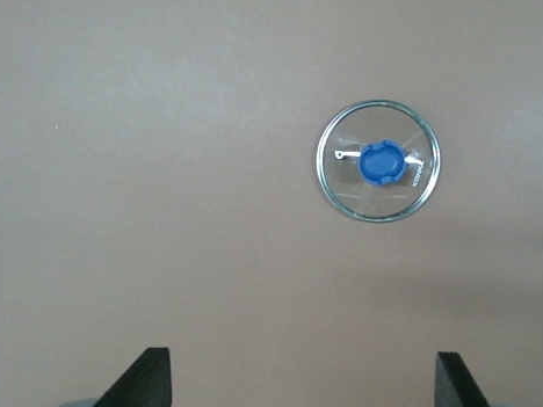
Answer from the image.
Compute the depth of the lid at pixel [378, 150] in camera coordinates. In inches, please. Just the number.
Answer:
22.9
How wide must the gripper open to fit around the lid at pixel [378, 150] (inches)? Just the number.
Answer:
6.8
